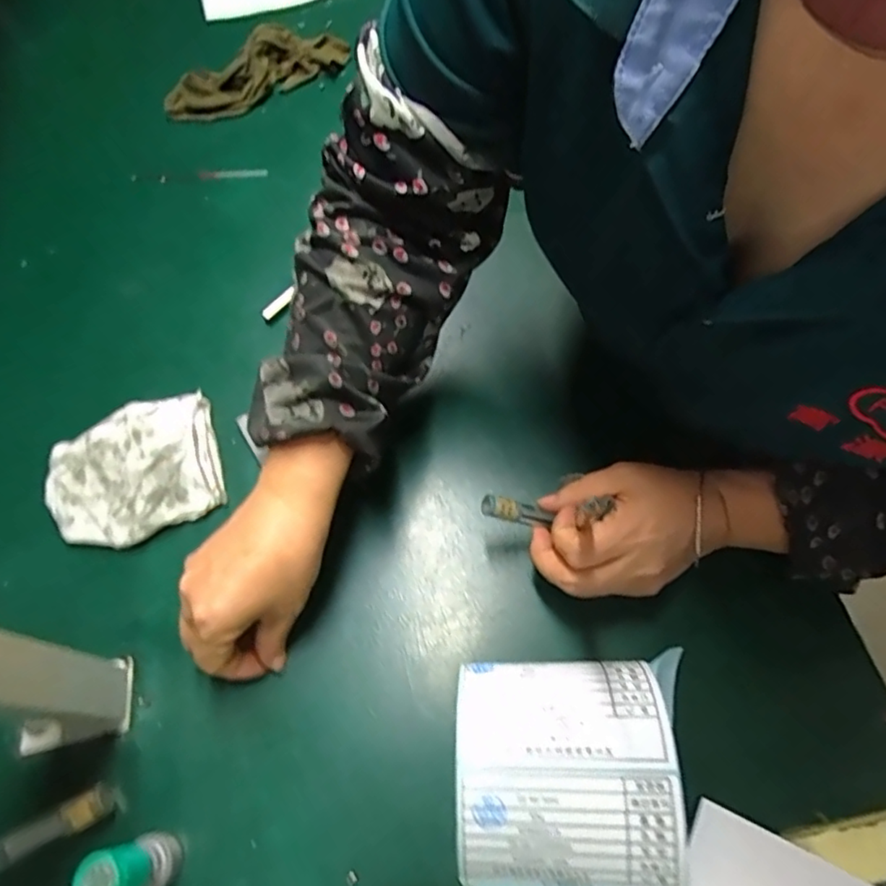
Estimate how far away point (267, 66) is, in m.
0.61
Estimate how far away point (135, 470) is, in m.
0.39
